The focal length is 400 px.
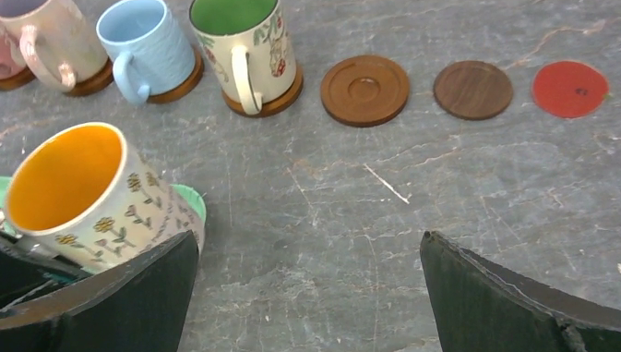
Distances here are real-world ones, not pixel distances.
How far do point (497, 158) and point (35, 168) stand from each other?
0.425 m

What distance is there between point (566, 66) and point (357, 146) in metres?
0.271

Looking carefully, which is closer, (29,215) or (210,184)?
(29,215)

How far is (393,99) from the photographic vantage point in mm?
484

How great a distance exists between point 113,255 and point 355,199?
9.86 inches

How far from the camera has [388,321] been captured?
1.196 feet

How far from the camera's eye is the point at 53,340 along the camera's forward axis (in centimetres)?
6.7

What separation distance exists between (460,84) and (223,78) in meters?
0.285

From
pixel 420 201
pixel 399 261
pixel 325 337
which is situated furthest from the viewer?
pixel 420 201

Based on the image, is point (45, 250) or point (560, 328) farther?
point (45, 250)

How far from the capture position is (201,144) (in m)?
0.507

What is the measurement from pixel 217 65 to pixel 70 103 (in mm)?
271

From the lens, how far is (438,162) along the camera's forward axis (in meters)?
0.442

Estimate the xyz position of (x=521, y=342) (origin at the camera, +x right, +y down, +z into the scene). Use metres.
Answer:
(0.042, 0.033, 0.077)

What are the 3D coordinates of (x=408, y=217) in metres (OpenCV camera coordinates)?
(0.102, 0.044, 0.414)

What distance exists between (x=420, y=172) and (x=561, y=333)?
15.11 inches

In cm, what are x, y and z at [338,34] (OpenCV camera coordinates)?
(3.9, -19.8, 57.1)

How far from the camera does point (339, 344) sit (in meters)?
0.360

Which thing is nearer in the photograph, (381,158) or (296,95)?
(381,158)

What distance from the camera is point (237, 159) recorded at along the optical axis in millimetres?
486

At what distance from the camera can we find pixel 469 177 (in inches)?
16.79

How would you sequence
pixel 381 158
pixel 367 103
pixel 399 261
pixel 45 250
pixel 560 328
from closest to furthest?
pixel 560 328
pixel 45 250
pixel 399 261
pixel 381 158
pixel 367 103

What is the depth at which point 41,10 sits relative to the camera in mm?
492
